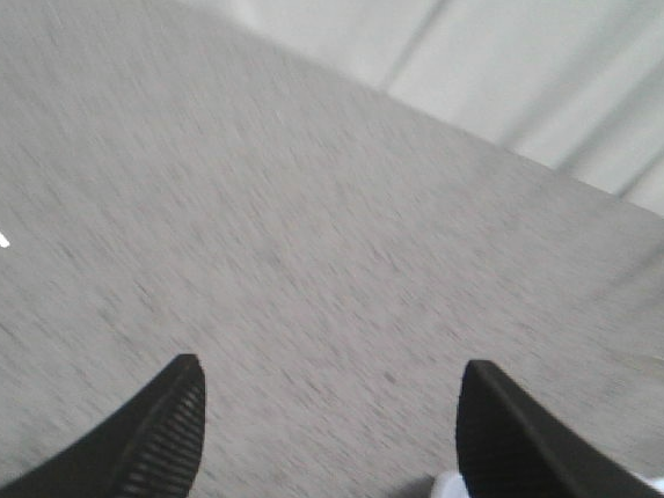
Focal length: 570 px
| which nearer the point at 402,438 vs the point at 13,466 | The point at 13,466. |
| straight-line distance the point at 52,52 to the point at 192,224 | 12.6cm. |
| the point at 52,52 range from camera | 31.3cm. |
| the point at 48,371 depth (from camera) | 20.7cm. |
| the point at 402,438 distance from the point at 48,371 | 15.7cm. |
| depth at the point at 450,433 | 29.4cm. |
| direct distance the point at 13,466–the point at 55,74 | 20.6cm. |
| the point at 192,224 depth | 29.1cm. |
